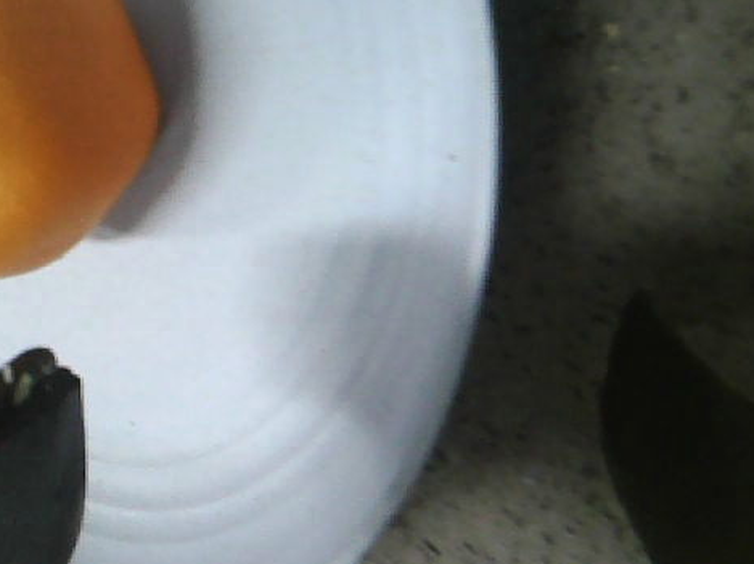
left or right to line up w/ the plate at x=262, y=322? left
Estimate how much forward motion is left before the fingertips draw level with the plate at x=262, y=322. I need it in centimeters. 5.5
